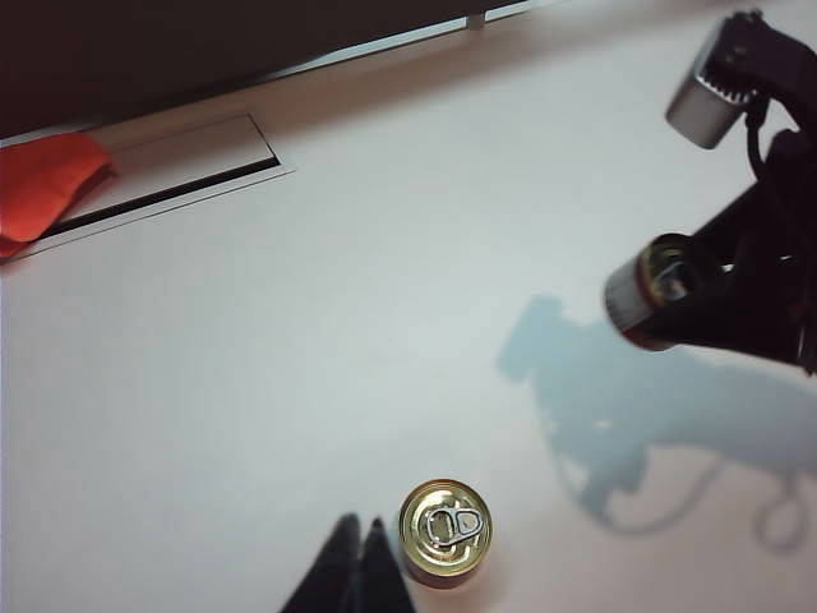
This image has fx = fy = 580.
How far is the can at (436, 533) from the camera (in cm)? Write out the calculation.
Physical span ≈ 4.9 cm
Edges: (398, 533), (492, 533)
Apparent span = 492 - 398 = 94 px
Depth = focal length * physical span / apparent span = 580 * 4.9 / 94 = 30.2 cm
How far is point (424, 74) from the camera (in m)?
0.686
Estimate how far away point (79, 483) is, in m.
0.386
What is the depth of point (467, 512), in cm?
31.0
